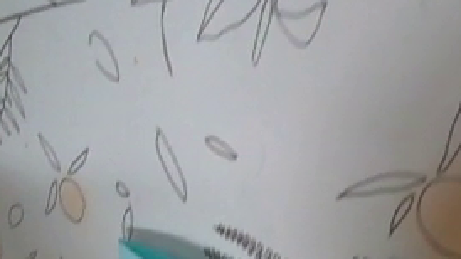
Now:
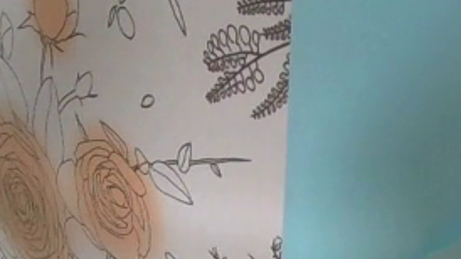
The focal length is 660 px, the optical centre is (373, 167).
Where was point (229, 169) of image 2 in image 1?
out of view
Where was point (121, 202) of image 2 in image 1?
out of view
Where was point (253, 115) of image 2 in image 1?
out of view
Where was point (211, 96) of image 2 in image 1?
out of view
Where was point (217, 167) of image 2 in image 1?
out of view
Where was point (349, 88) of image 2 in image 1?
out of view
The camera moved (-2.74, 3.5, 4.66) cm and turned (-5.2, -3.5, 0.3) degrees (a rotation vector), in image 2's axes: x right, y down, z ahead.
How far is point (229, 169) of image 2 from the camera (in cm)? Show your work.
In image 1: out of view, so can't triangulate
Depth by eye ≈ 10.3 cm
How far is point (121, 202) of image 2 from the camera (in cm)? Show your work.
In image 1: out of view, so can't triangulate
Depth by eye ≈ 12.7 cm
